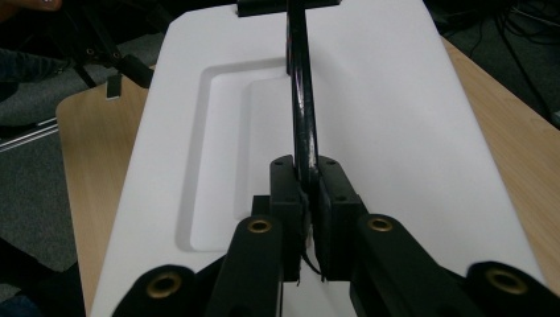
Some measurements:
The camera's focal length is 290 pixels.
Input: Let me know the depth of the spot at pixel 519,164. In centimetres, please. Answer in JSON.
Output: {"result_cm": 35.0}
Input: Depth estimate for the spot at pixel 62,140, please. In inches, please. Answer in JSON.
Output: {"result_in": 15.8}
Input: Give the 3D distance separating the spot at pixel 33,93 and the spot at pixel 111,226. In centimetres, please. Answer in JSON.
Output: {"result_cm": 151.4}
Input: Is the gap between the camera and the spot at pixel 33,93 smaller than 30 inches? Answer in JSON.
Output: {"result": false}
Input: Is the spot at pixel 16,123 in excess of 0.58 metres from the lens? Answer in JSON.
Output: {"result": true}
